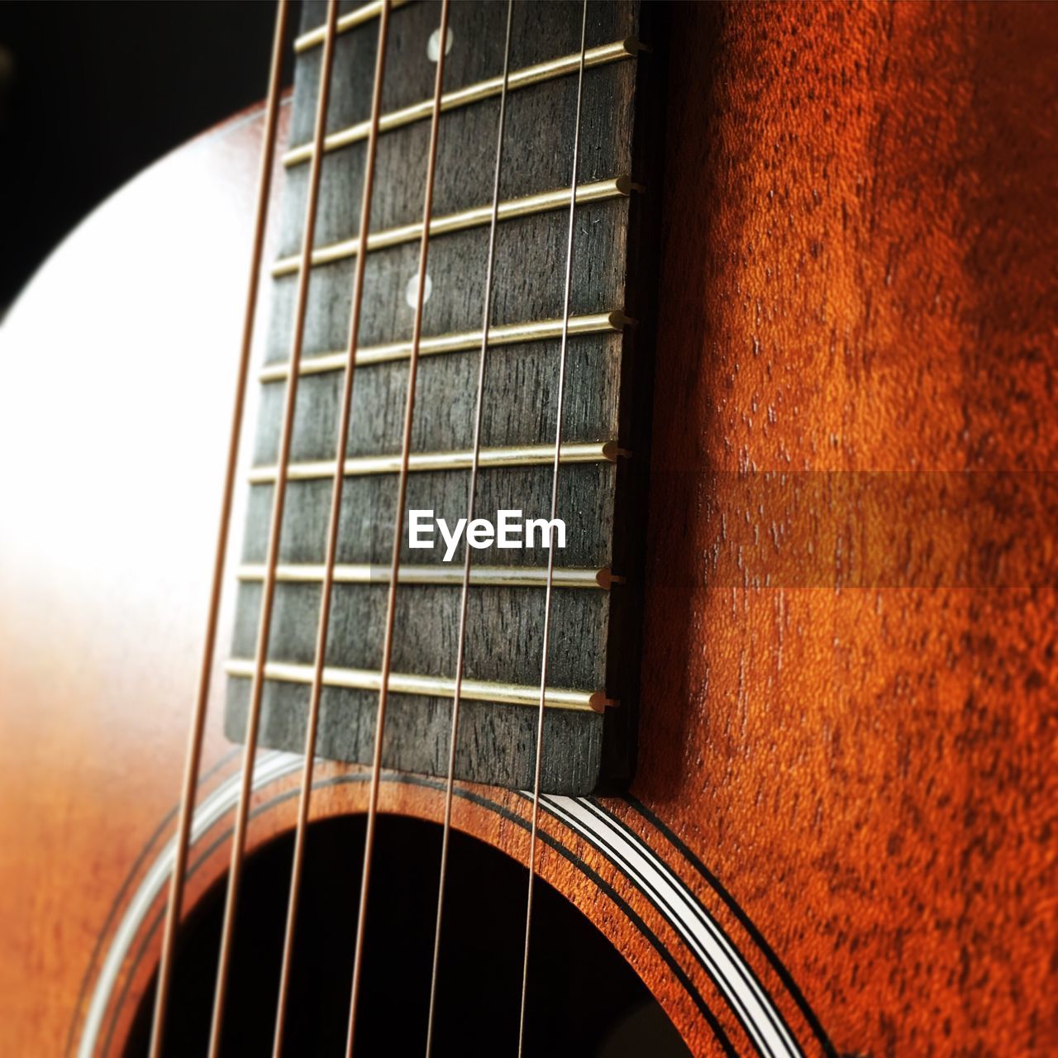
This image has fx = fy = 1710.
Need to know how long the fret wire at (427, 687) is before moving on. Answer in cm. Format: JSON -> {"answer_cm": 5.4}
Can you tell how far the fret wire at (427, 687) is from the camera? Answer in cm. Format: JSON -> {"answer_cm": 23.6}
